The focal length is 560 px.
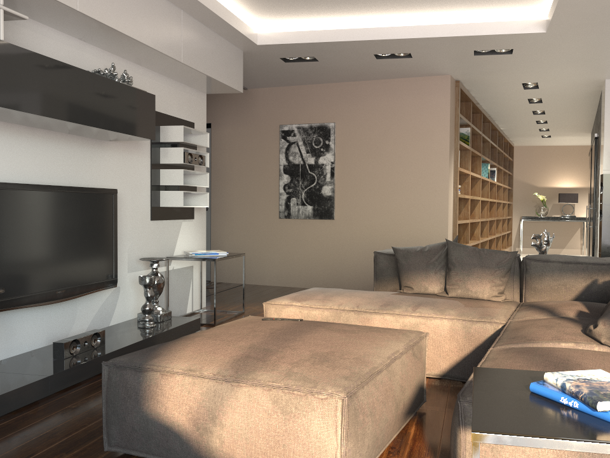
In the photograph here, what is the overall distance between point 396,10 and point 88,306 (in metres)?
3.36

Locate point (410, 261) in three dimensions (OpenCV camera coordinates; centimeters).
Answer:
(72, 22, 377)

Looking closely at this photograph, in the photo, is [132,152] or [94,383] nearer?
[94,383]

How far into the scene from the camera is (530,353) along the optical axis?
212 centimetres

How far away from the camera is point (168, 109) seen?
16.4 ft

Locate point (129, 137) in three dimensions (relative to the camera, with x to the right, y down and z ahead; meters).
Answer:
(-1.17, -0.62, 3.96)

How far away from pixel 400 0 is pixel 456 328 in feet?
9.19

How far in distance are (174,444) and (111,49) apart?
9.89 ft

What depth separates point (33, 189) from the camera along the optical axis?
3409 millimetres

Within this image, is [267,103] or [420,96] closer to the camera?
[420,96]

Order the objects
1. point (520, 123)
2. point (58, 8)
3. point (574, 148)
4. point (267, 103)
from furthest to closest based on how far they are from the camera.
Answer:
point (574, 148) > point (520, 123) > point (267, 103) > point (58, 8)

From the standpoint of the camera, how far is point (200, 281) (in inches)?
215

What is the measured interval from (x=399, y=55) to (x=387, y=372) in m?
3.99

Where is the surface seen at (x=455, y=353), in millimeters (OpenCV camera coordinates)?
(845, 705, 3080)

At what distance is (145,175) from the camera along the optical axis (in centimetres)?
469

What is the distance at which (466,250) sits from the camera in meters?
3.58

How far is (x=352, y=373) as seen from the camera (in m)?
2.03

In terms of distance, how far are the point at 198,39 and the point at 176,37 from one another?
0.34 meters

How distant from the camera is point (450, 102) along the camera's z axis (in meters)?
6.10

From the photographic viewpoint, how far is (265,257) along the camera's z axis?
7.24 m

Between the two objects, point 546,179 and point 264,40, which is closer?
point 264,40

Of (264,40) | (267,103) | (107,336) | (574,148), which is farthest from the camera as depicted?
(574,148)

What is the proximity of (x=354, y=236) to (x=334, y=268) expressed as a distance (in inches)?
18.2
